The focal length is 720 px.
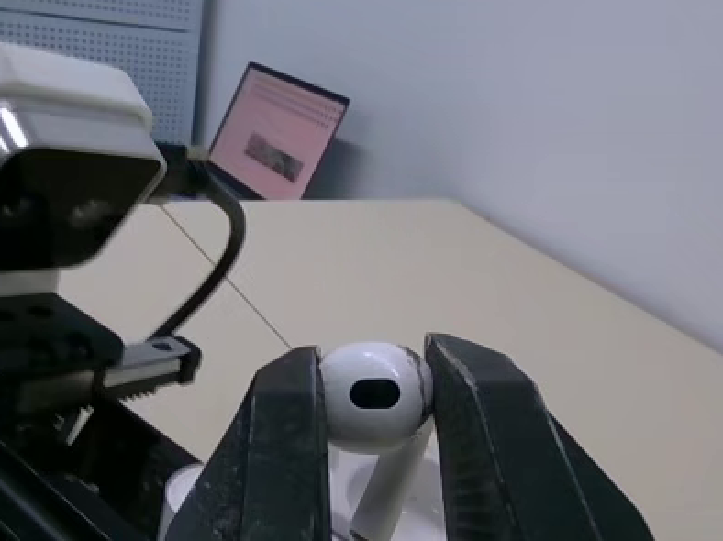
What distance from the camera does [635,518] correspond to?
6.6 cm

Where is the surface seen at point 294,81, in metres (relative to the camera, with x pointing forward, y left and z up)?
(1.066, 0.100, 0.279)

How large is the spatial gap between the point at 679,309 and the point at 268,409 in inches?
27.91

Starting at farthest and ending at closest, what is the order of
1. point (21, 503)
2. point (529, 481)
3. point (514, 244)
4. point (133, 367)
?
point (514, 244), point (133, 367), point (21, 503), point (529, 481)

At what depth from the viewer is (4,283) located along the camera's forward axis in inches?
6.39

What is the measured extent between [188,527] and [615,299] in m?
0.714

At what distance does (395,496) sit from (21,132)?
0.091 metres

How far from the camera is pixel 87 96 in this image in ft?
0.466

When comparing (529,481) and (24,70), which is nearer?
(529,481)

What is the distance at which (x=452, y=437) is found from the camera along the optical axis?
8.3 centimetres

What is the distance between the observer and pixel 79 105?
14.1 centimetres

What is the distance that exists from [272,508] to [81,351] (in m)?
0.112

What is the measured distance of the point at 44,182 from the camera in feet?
0.446

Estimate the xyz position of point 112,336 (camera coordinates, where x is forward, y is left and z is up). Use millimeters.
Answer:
(171, 61, -16)

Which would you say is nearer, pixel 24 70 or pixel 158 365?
pixel 24 70

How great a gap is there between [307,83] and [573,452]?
3.369 feet

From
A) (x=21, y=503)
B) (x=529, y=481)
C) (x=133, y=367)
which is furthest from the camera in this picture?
(x=133, y=367)

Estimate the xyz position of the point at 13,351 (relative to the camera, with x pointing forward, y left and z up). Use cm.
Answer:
(14.7, 7.4, -1.7)

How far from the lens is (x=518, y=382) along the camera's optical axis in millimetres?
80

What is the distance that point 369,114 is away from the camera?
103.1cm

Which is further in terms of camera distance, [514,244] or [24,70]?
[514,244]

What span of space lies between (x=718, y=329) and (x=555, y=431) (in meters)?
0.686

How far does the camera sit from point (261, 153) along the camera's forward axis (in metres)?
1.073
